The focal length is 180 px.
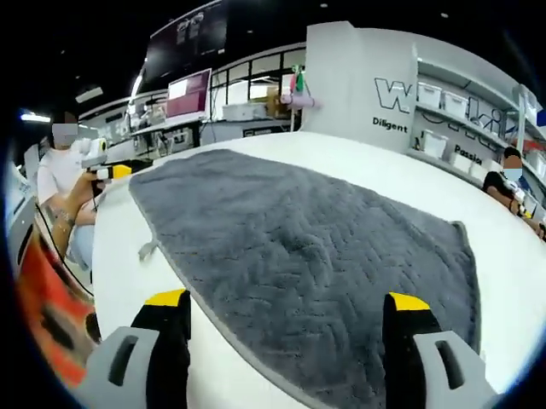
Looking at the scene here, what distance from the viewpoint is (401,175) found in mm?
460

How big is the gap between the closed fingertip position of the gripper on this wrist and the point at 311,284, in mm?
24

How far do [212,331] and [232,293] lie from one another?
1.49 inches

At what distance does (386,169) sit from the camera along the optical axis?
495 mm

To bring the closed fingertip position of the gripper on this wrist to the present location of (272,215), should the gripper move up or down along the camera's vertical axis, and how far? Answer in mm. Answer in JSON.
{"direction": "up", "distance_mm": 52}

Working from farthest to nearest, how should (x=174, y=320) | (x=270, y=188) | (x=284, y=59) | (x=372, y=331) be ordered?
(x=284, y=59) → (x=270, y=188) → (x=372, y=331) → (x=174, y=320)

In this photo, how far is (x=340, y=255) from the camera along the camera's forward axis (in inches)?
6.92

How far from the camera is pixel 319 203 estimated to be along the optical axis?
26.6cm

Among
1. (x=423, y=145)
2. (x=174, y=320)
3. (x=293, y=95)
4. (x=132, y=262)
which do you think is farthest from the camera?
(x=293, y=95)

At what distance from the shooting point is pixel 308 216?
234 mm

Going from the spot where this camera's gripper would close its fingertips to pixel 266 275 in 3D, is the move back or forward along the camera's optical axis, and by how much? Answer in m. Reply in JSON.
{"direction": "forward", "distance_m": 0.026}

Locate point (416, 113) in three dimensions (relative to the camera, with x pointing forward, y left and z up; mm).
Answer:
(1651, -1796, 1331)

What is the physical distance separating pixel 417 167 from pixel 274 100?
2.646 meters

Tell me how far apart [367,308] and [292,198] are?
0.627ft

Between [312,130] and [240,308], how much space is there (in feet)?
9.666

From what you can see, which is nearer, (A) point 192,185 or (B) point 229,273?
(B) point 229,273

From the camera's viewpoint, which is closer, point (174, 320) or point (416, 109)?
point (174, 320)

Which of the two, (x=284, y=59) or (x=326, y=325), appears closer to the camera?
(x=326, y=325)

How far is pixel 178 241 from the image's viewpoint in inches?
7.26

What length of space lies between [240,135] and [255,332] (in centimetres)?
243.8

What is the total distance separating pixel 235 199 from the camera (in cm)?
27.1

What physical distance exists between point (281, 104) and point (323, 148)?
248.1 cm

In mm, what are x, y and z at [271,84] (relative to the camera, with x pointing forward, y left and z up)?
(3519, 270, 3054)

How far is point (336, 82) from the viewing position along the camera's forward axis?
212.0 centimetres

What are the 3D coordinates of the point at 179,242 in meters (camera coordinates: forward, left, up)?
(0.183, 0.120, -0.035)

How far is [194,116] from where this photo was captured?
2.218ft

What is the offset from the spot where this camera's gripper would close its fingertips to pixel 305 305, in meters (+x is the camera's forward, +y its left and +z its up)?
(0.000, -0.007, -0.018)
